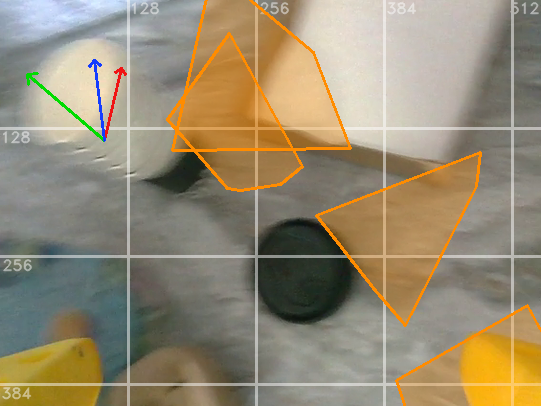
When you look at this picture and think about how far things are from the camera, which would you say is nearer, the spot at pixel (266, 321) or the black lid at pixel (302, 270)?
The black lid at pixel (302, 270)
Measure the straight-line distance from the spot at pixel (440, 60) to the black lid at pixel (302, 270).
23.3 cm
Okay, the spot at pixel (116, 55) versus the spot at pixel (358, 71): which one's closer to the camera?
The spot at pixel (116, 55)
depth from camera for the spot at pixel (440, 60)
34.6 cm
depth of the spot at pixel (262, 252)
31.0 cm
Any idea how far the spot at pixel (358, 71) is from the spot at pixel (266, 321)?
26.5 cm
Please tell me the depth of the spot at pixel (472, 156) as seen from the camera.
34.1 cm
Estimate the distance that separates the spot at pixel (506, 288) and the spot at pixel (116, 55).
35.8 cm
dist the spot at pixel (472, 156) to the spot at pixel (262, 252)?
21.2 cm
